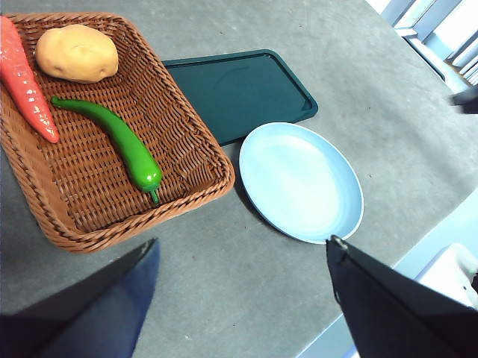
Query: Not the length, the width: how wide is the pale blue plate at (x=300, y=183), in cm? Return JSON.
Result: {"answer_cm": 19.8}
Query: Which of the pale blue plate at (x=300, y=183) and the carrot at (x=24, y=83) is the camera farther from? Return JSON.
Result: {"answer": "pale blue plate"}
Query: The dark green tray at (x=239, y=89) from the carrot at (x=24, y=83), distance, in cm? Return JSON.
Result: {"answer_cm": 30.1}
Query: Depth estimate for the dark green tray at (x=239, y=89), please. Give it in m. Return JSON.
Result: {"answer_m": 0.554}
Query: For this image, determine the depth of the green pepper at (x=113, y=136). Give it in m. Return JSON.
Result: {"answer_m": 0.385}
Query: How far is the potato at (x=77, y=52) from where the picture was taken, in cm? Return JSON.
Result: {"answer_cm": 39.4}
